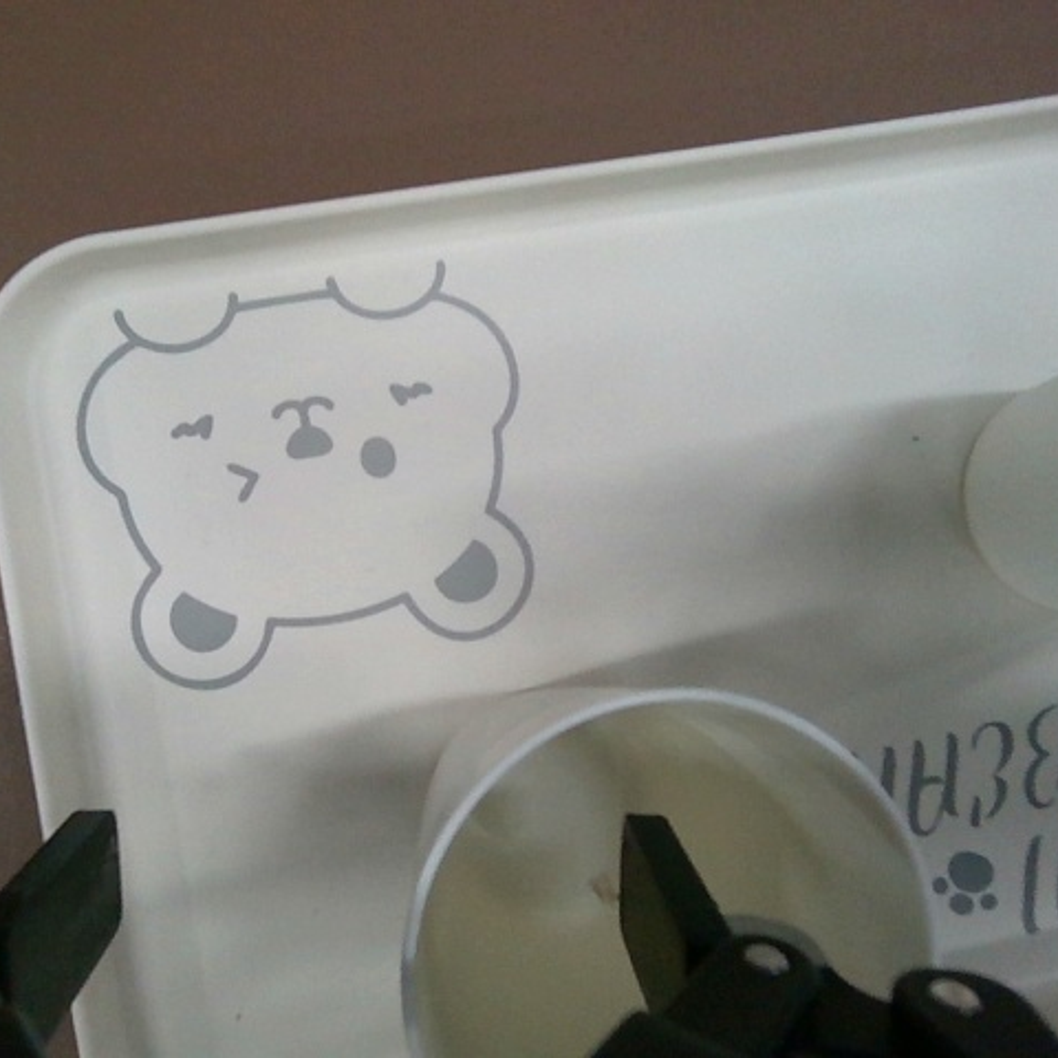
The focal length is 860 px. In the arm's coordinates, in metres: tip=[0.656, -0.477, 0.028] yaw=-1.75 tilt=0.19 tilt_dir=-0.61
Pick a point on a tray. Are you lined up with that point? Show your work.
Tray: pixel (344, 468)
Going straight down, the gripper lands at: (368, 819)
Error right in the image: about -0.004 m
Error up in the image: about 0.083 m
Image right, in the arm's axes = (cos(yaw), sin(yaw)) = (cos(-1.75), sin(-1.75)) = (-0.178, -0.984)
Image up, in the arm's axes = (-sin(yaw), cos(yaw)) = (0.984, -0.178)
Move = error right * image right + error up * image up = -0.004 * (-0.178, -0.984) + 0.083 * (0.984, -0.178) = (0.082, -0.011) m
New position = tip + move = (0.656, -0.477) + (0.082, -0.011) = (0.738, -0.488) m
Distance to move = sqrt(0.082^2 + (-0.011)^2) = 0.083 m
Lined up (within 0.02 m)? 0.083 >= 0.02, so no
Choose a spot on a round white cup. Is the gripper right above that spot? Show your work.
Round white cup: pixel (1045, 461)
Going straight down, the gripper lands at: (368, 819)
Error right in the image: about 0.147 m
Error up in the image: about 0.077 m
Image right, in the arm's axes = (cos(yaw), sin(yaw)) = (cos(-1.75), sin(-1.75)) = (-0.178, -0.984)
Image up, in the arm's axes = (-sin(yaw), cos(yaw)) = (0.984, -0.178)
Move = error right * image right + error up * image up = 0.147 * (-0.178, -0.984) + 0.077 * (0.984, -0.178) = (0.050, -0.158) m
New position = tip + move = (0.656, -0.477) + (0.050, -0.158) = (0.706, -0.635) m
Distance to move = sqrt(0.050^2 + (-0.158)^2) = 0.166 m
Lined up (within 0.02 m)? 0.166 >= 0.02, so no
